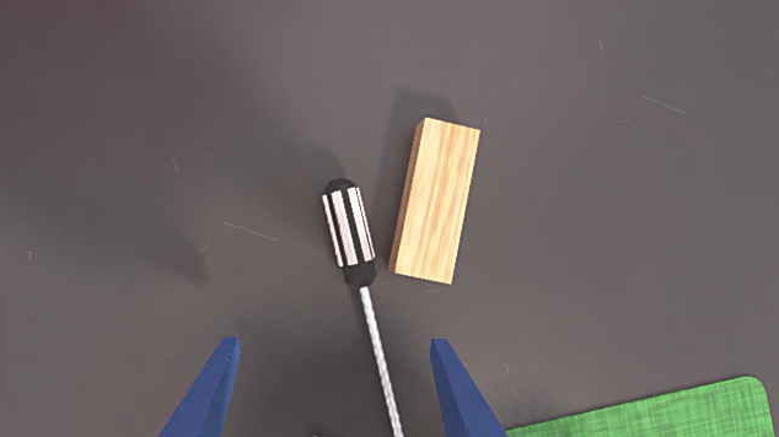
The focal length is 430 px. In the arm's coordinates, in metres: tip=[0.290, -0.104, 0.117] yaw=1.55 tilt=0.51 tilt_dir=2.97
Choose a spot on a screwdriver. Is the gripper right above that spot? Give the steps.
Screwdriver: pixel (360, 276)
Spot straight below the gripper: (330, 329)
Gap right in the image ~ 0.010 m
Gap up in the image ~ 0.023 m
Image right, in the arm's axes = (cos(yaw), sin(yaw)) = (cos(1.55), sin(1.55)) = (0.021, 1.000)
Image up, in the arm's axes = (-sin(yaw), cos(yaw)) = (-1.000, 0.021)
Move = gap right * image right + gap up * image up = 0.010 * (0.021, 1.000) + 0.023 * (-1.000, 0.021) = (-0.023, 0.010) m
Goal = tip + move = (0.290, -0.104) + (-0.023, 0.010) = (0.267, -0.094) m
Length of the move = sqrt((-0.023)**2 + 0.010**2) = 0.025 m
Lined up (within 0.02 m)? 0.025 >= 0.02, so no
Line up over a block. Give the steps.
Block: pixel (434, 200)
Spot straight below the gripper: (330, 329)
Gap right in the image ~ 0.039 m
Gap up in the image ~ 0.053 m
Image right, in the arm's axes = (cos(yaw), sin(yaw)) = (cos(1.55), sin(1.55)) = (0.021, 1.000)
Image up, in the arm's axes = (-sin(yaw), cos(yaw)) = (-1.000, 0.021)
Move = gap right * image right + gap up * image up = 0.039 * (0.021, 1.000) + 0.053 * (-1.000, 0.021) = (-0.052, 0.040) m
Goal = tip + move = (0.290, -0.104) + (-0.052, 0.040) = (0.238, -0.064) m
Length of the move = sqrt((-0.052)**2 + 0.040**2) = 0.066 m
Lined up to begin with (within 0.02 m)? 0.066 >= 0.02, so no
